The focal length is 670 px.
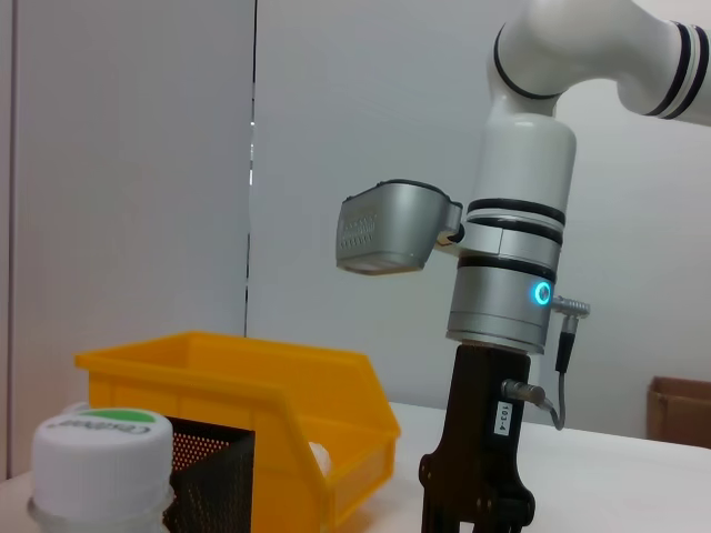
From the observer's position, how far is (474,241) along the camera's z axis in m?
0.399

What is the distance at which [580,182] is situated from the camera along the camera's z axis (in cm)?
92.4

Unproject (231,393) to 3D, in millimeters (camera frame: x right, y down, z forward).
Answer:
(-78, 83, 455)

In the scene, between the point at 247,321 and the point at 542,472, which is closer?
the point at 542,472

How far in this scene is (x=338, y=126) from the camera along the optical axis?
2.957 feet

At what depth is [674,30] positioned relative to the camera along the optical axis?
0.391m

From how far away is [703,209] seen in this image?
35.02 inches

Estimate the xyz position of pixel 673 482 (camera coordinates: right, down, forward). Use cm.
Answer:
(30.4, 19.9, 63.8)

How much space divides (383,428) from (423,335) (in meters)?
0.341

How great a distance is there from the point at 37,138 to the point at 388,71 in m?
0.458

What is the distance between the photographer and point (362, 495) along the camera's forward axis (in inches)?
19.34

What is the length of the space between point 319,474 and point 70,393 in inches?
12.28

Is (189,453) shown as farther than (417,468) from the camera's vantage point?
No

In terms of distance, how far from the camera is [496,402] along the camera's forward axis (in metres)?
0.387

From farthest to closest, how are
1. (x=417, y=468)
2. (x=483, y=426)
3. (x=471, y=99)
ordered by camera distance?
(x=471, y=99) → (x=417, y=468) → (x=483, y=426)

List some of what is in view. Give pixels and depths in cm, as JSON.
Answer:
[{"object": "yellow bin", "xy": [244, 411], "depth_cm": 45.4}]

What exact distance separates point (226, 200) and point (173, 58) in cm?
19.1

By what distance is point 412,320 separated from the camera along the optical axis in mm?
887
